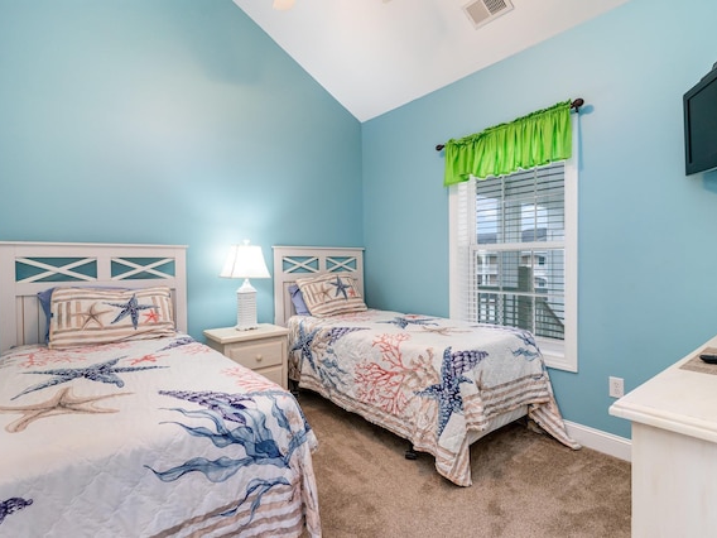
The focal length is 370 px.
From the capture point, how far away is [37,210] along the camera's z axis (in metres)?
2.39

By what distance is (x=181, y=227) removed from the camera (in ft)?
9.49

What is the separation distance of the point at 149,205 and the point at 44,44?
1.09m

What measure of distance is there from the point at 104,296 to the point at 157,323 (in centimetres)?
33

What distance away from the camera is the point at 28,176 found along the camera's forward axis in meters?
2.36

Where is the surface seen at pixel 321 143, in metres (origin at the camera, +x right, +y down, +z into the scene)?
(-0.35, -1.21, 3.63)

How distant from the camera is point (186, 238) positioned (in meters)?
2.91

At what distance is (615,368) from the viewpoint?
83.1 inches

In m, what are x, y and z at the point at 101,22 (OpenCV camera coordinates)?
(-1.71, -1.65, 2.57)

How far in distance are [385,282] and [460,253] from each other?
911 mm

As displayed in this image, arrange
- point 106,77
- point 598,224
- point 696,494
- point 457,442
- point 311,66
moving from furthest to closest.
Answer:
point 311,66
point 106,77
point 598,224
point 457,442
point 696,494

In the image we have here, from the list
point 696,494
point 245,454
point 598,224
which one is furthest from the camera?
point 598,224

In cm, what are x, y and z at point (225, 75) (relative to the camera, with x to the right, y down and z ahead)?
(-107, -156, 306)

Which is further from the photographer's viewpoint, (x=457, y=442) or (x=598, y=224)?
(x=598, y=224)

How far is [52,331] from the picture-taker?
2111 mm

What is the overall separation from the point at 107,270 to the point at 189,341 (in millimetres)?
861

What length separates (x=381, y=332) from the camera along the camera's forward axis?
2.43 meters

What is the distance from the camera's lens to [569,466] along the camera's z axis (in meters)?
1.99

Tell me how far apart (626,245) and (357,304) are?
2046 mm

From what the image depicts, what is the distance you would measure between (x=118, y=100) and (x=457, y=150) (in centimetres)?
244

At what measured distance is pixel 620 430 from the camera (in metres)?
2.06

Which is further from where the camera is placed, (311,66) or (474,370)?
(311,66)

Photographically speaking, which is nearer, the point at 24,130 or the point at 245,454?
the point at 245,454
